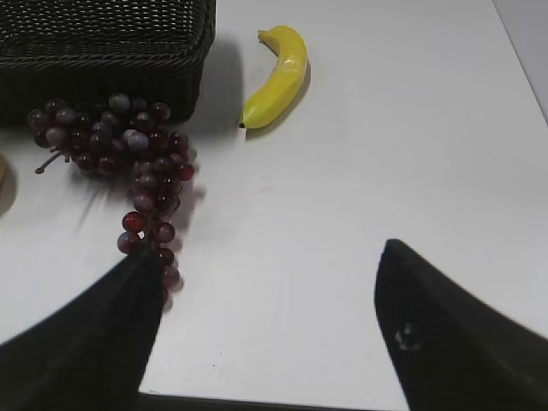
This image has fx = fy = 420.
Operator: How far away from the viewer does the grape near (129, 163) sit? In cm, please.
Robot: around 37.1 cm
Operator: How far away from the viewer does the spot at (341, 104) sit? In cm, please.
Robot: around 48.0 cm
Operator: How far away from the viewer does the spot at (450, 358) sit? In cm, please.
Robot: around 7.8 cm
Operator: How far away from the viewer does the spot at (526, 317) sit? In cm, please.
Robot: around 33.3 cm
